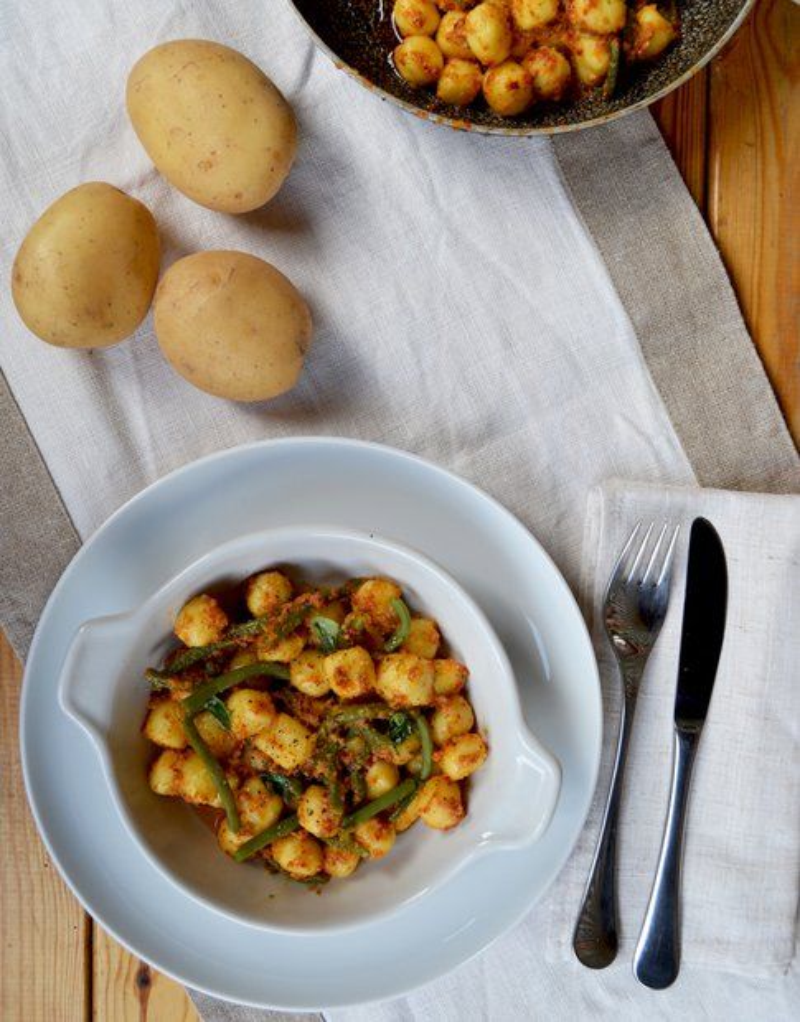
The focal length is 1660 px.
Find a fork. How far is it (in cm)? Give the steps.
Pixel: (632, 655)
Opposite edges: (592, 968), (652, 523)
Apparent size = √((652 - 592)² + (968 - 523)²) = 449 px
Physical size ≈ 21.0 cm
Depth = focal length · physical size / apparent size = 1660 · 21.0 / 449 = 77.6 cm
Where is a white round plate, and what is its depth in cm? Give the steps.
Pixel: (258, 508)
Opposite edges: (188, 983), (426, 464)
Apparent size = √((426 - 188)² + (983 - 464)²) = 571 px
Physical size ≈ 26.0 cm
Depth = focal length · physical size / apparent size = 1660 · 26.0 / 571 = 75.6 cm
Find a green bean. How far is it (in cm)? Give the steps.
Pixel: (213, 772)
Opposite edges: (185, 716), (238, 831)
Apparent size = √((238 - 185)² + (831 - 716)²) = 127 px
Physical size ≈ 5.6 cm
Depth = focal length · physical size / apparent size = 1660 · 5.6 / 127 = 73.2 cm
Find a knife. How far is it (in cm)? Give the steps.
Pixel: (687, 739)
Opposite edges: (657, 989), (713, 528)
Apparent size = √((713 - 657)² + (989 - 528)²) = 464 px
Physical size ≈ 21.7 cm
Depth = focal length · physical size / apparent size = 1660 · 21.7 / 464 = 77.6 cm
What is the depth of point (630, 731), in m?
0.780
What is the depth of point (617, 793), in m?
0.778
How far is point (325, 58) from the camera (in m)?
0.789
